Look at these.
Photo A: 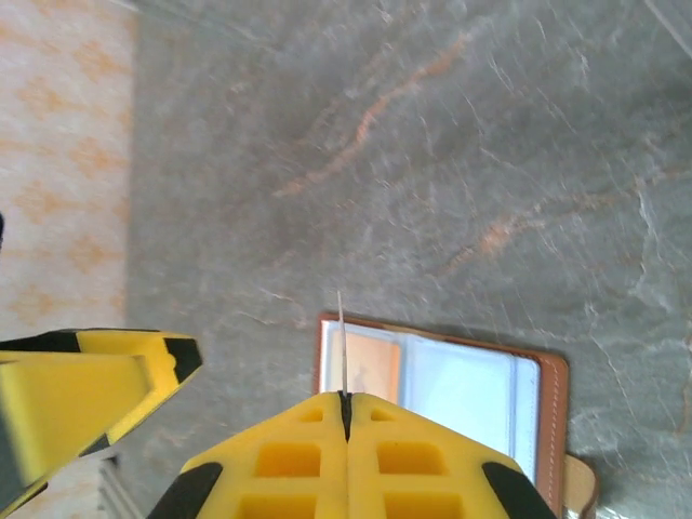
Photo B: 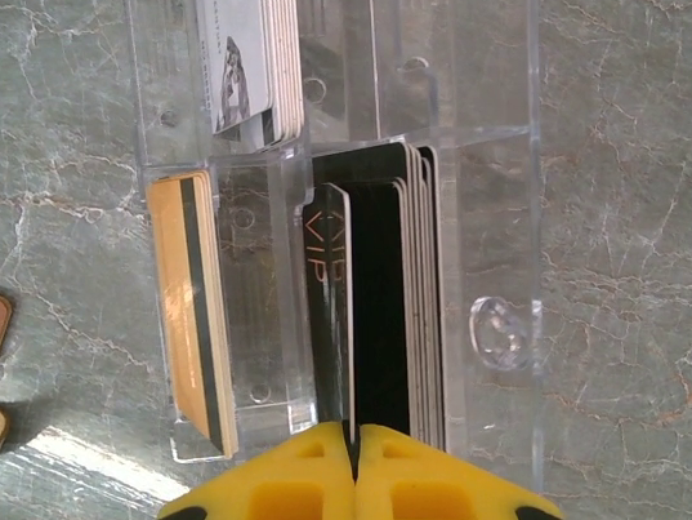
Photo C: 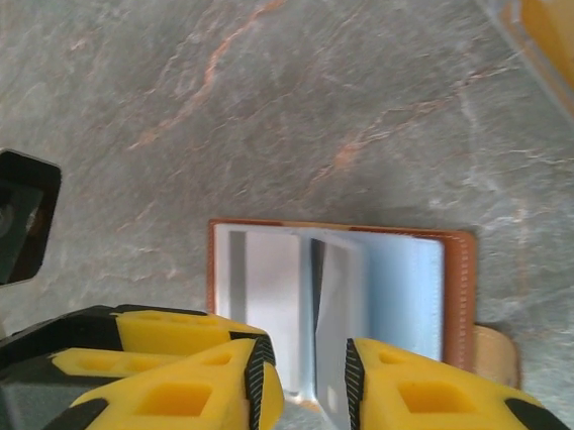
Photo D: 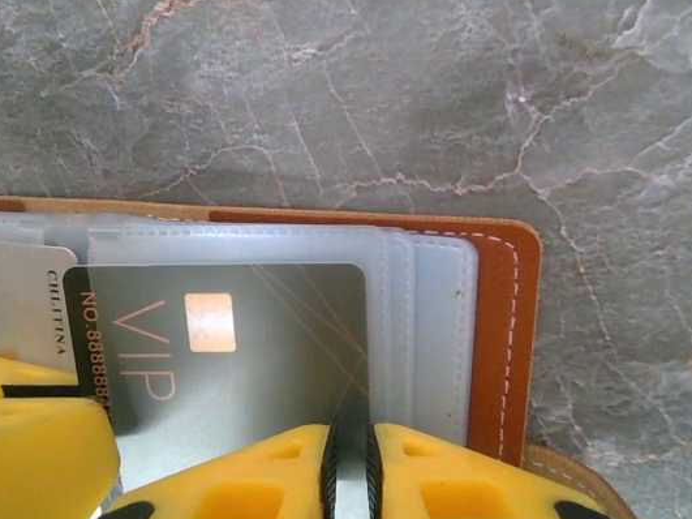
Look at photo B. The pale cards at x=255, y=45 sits 116 millimetres from the camera.
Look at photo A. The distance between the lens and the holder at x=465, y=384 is 202 millimetres.
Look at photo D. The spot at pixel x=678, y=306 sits 81 millimetres from the camera.
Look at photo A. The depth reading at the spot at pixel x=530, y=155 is 190 millimetres.
